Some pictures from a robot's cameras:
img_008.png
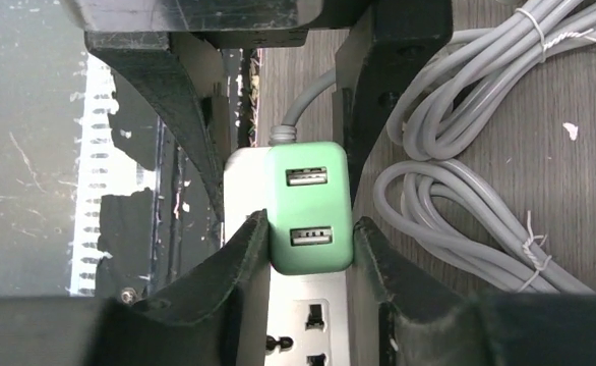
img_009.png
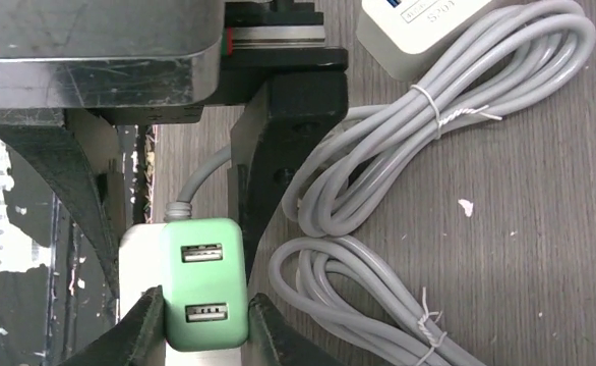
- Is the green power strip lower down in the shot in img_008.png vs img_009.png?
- No
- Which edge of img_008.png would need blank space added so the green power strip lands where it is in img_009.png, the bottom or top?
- Top
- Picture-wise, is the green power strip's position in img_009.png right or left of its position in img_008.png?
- Left
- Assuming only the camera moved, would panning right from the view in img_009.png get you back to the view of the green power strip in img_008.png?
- No
